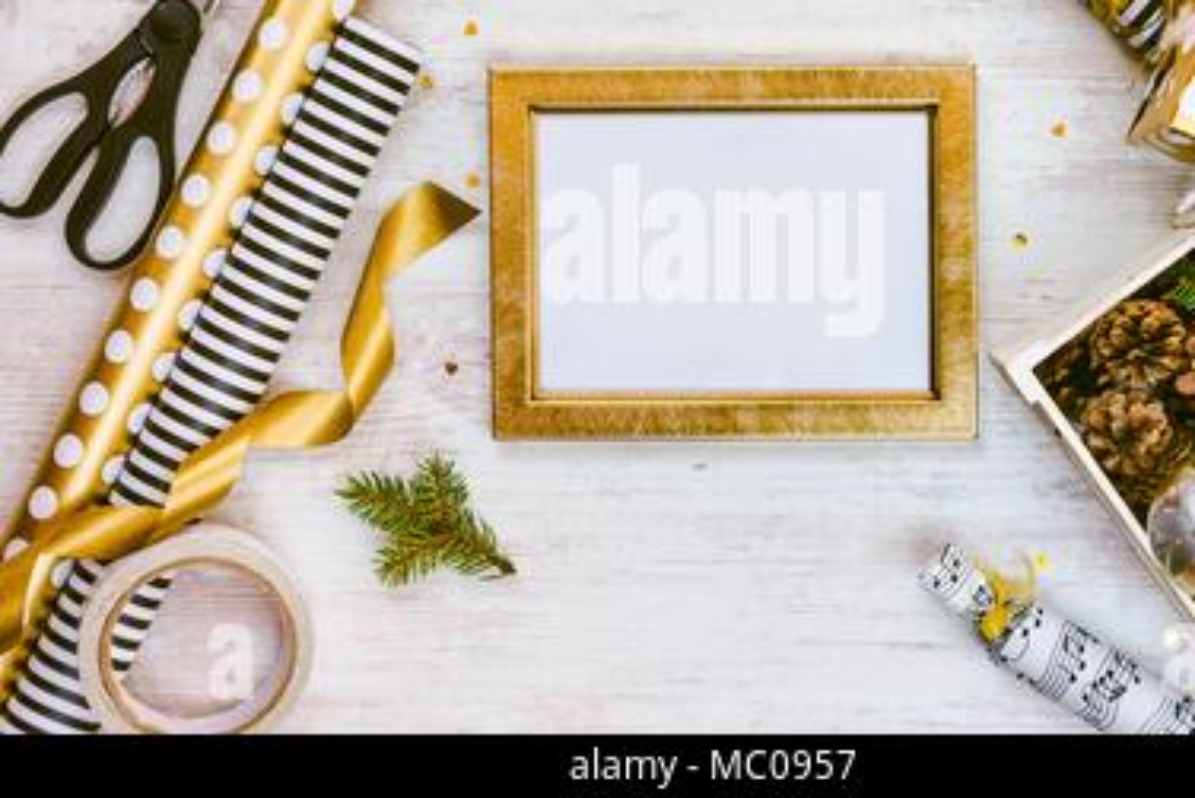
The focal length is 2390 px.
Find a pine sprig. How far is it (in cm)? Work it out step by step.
Pixel: (424, 522)
Edges: (344, 484), (513, 570)
Apparent size = sqrt((513 - 344)^2 + (570 - 484)^2) = 190 px
Real size ≈ 7.2 cm
Distance from the camera = focal length * real size / apparent size = 2390 * 7.2 / 190 = 90.6 cm
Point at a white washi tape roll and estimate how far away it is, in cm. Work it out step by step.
Pixel: (170, 564)
Edges: (81, 669), (300, 602)
Apparent size = sqrt((300 - 81)^2 + (669 - 602)^2) = 229 px
Real size ≈ 8.5 cm
Distance from the camera = focal length * real size / apparent size = 2390 * 8.5 / 229 = 88.7 cm
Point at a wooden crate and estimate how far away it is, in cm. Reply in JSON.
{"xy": [1101, 484], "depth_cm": 87.5}
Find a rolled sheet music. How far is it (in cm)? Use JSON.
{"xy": [1066, 659], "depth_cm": 89.6}
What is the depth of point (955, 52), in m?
0.92
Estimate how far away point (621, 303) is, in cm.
90.9
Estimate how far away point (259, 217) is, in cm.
90.4
